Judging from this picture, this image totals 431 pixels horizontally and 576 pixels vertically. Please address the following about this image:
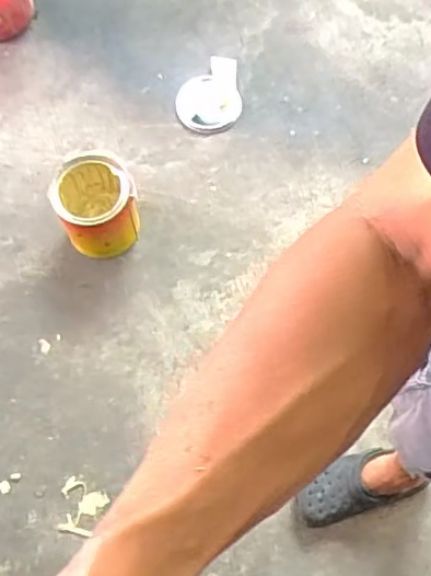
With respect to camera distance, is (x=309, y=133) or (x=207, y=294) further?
(x=309, y=133)

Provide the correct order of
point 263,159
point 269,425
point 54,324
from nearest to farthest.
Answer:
point 269,425
point 54,324
point 263,159

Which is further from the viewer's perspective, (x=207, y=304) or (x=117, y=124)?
(x=117, y=124)

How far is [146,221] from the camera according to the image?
1.40m

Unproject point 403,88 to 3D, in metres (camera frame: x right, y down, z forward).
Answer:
(0.454, -0.481, 1.578)

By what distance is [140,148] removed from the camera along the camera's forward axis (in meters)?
1.47

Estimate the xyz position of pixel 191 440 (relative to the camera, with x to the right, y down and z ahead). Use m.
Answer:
(-0.010, 0.062, 0.260)

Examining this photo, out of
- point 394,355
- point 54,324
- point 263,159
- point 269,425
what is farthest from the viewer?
point 263,159

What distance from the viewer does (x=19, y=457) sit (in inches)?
49.10

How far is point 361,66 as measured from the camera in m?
1.60

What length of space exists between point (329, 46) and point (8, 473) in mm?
1236

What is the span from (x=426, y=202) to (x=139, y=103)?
1359mm

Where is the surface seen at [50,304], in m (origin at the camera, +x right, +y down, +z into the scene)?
(-0.345, 0.036, 1.352)

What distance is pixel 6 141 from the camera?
148.9cm

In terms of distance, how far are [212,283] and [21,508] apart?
0.59 meters

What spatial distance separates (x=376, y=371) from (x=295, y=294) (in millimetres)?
52

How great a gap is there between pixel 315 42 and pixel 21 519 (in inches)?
50.78

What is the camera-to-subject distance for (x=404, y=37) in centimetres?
164.2

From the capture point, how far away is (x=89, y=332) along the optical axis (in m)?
1.33

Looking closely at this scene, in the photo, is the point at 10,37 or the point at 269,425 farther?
the point at 10,37

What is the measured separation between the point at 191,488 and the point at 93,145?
133.8 centimetres

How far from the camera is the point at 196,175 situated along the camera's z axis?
57.36 inches

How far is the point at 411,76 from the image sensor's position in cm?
159.6
